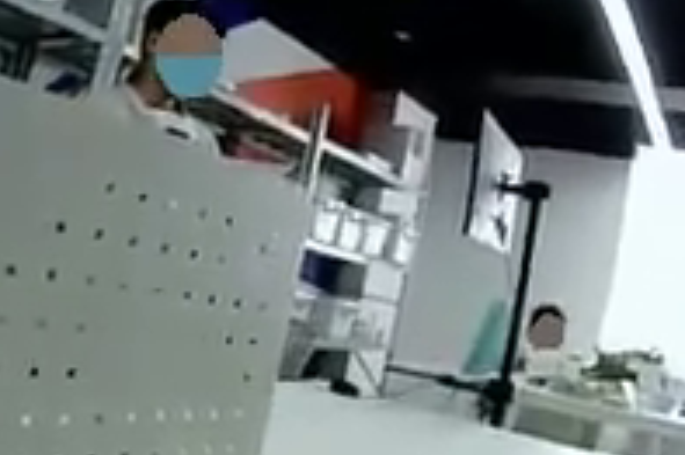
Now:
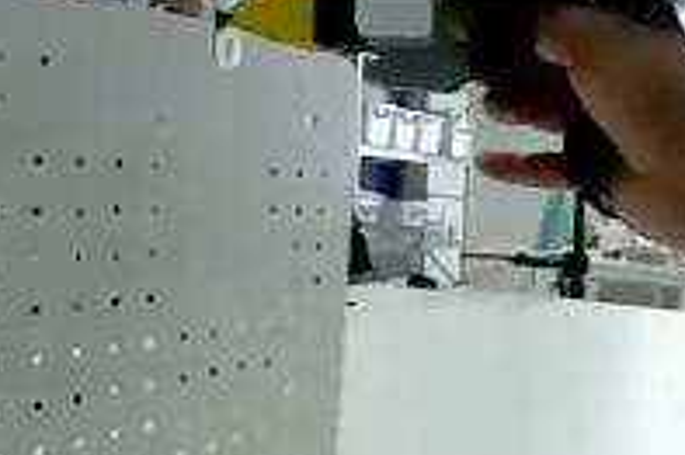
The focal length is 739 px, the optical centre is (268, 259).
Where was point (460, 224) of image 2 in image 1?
[390, 329]
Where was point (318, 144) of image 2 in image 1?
[266, 245]
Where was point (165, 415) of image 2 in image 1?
out of view
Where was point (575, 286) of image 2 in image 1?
[495, 411]
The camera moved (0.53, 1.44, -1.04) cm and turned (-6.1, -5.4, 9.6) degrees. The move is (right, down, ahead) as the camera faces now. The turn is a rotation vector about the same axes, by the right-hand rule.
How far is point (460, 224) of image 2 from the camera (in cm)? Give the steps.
In image 1: (390, 329)
Lens distortion: small
Without the rotation = (390, 329) rotated by (6.1, 5.4, -9.6) degrees = (466, 223)
Shift in x = 466 - 460 = 6 px, too small to triangulate
Depth by eye ~ 500.1 cm
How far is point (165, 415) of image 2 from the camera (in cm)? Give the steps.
In image 1: out of view, so can't triangulate
Depth by eye ~ 44.0 cm
